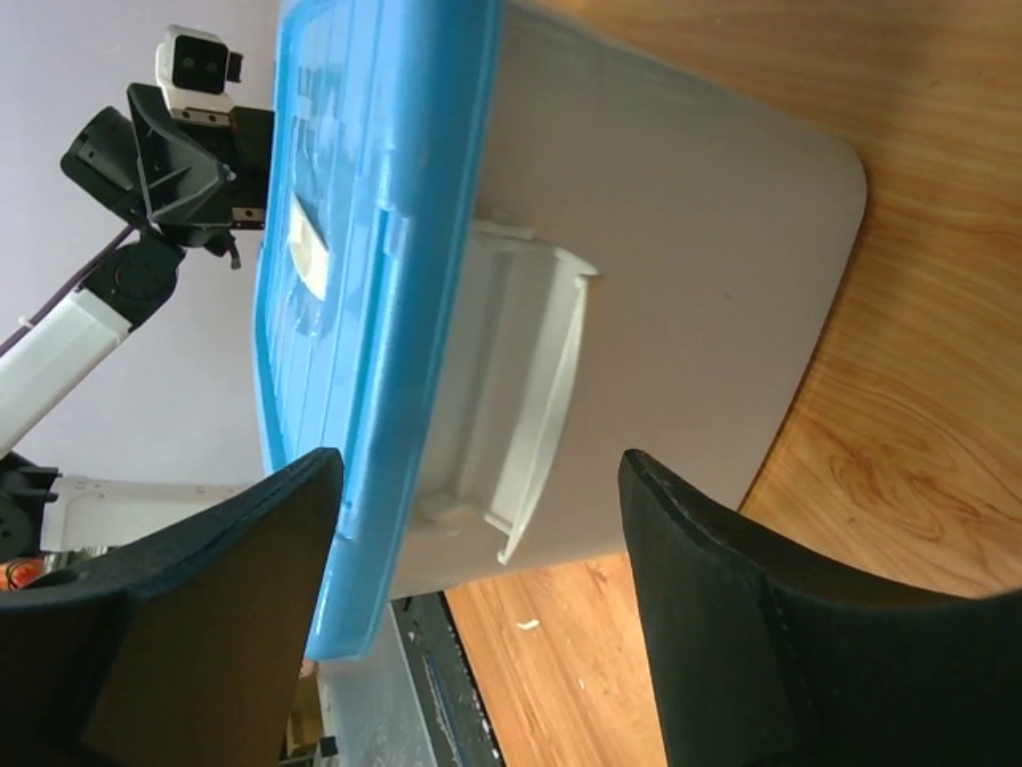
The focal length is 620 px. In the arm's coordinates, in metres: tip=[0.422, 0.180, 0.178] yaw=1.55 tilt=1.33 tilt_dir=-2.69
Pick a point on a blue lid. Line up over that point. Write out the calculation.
Blue lid: at (385, 80)
Going straight down, the gripper lands at: (541, 462)
Error right in the image ≈ 0.003 m
Error up in the image ≈ 0.090 m
Image right, in the arm's axes = (cos(yaw), sin(yaw)) = (cos(1.55), sin(1.55)) = (0.021, 1.000)
Image up, in the arm's axes = (-sin(yaw), cos(yaw)) = (-1.000, 0.021)
Move = error right × image right + error up × image up = 0.003 × (0.021, 1.000) + 0.090 × (-1.000, 0.021) = (-0.090, 0.005) m
New position = tip + move = (0.422, 0.180) + (-0.090, 0.005) = (0.332, 0.185) m
Distance to move = √((-0.090)² + 0.005²) = 0.090 m
Lined up already (within 0.02 m)? 0.090 ≥ 0.02, so no
